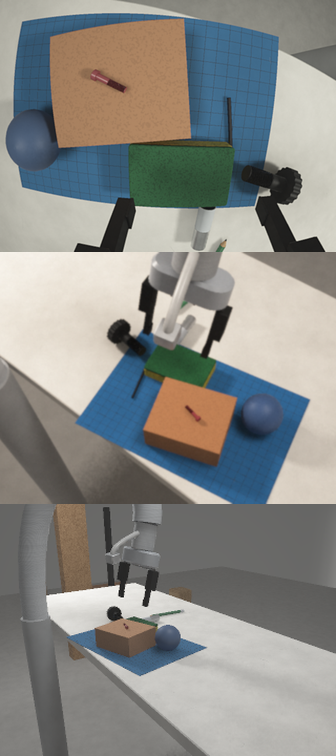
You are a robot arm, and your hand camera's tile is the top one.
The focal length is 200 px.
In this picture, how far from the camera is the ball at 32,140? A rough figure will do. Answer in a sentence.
The estimated depth of the ball at 32,140 from the camera is 156 millimetres.
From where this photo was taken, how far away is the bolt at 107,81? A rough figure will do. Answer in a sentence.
In camera coordinates, the bolt at 107,81 has a depth of 149 millimetres.
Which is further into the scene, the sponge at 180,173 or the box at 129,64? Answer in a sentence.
In terms of distance to the camera, between the sponge at 180,173 and the box at 129,64 the larger belongs to the sponge.
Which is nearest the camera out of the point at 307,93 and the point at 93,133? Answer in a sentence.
Measured from the camera, the closer of the point at 307,93 and the point at 93,133 is the point at 93,133.
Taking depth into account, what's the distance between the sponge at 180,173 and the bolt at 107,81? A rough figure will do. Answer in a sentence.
Measured in 3D, the distance from the sponge at 180,173 to the bolt at 107,81 is 115 millimetres.
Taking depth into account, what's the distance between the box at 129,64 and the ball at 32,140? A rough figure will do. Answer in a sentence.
distance from the box at 129,64 to the ball at 32,140 is roughly 115 millimetres
